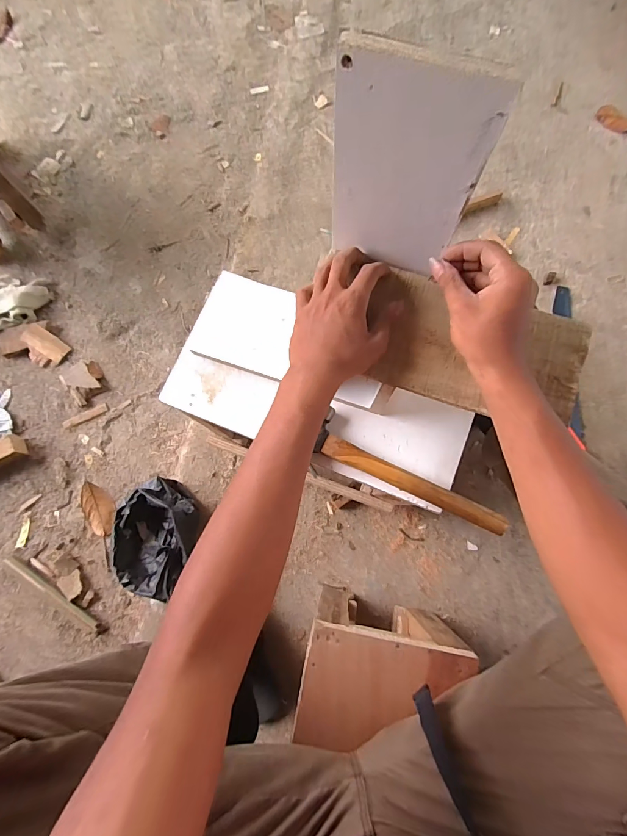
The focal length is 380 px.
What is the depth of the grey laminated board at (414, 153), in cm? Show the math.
Edge pixels: (422, 48), (422, 274)
Real size ~ 19.4 cm
Size in the image = 274 - 48 = 226 px
Distance = focal length * real size / size in the image = 380 * 19.4 / 226 = 32.6 cm
